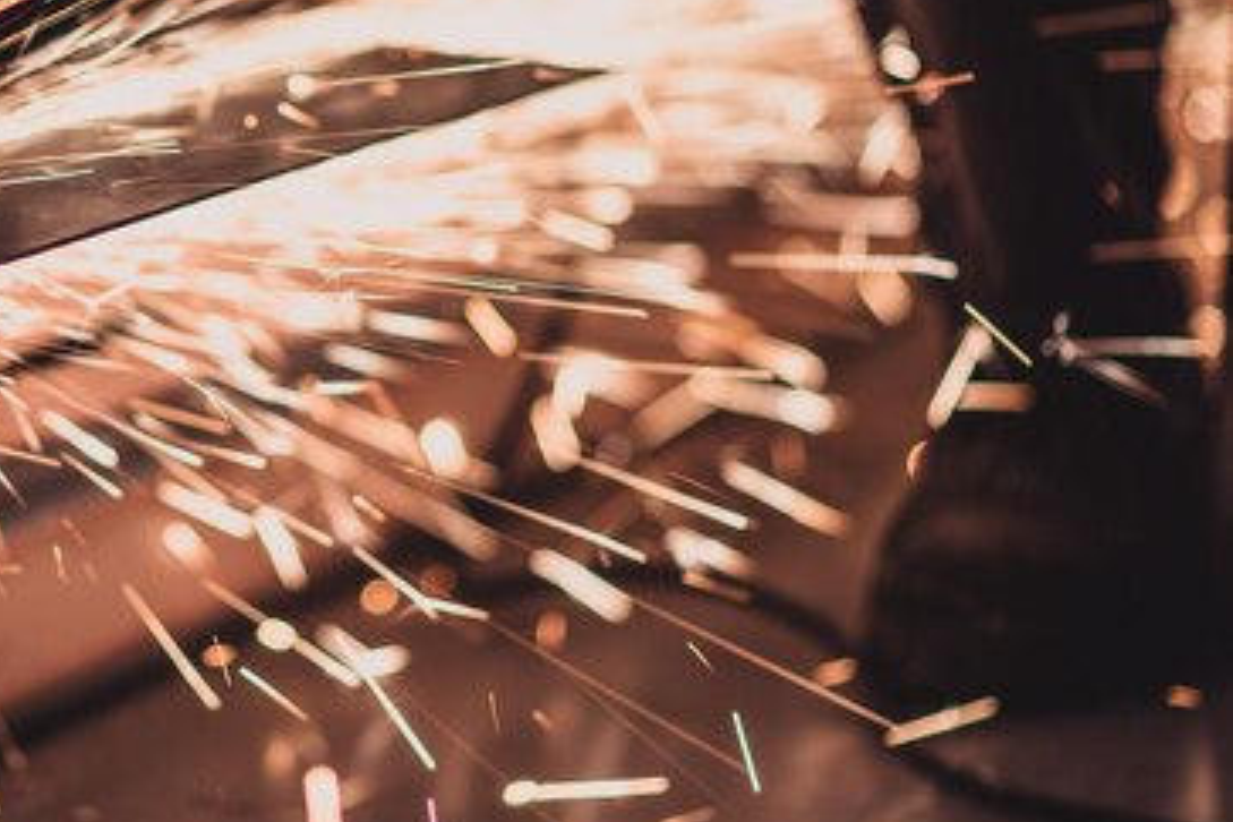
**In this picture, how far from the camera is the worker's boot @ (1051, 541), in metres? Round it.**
Roughly 1.8 meters.

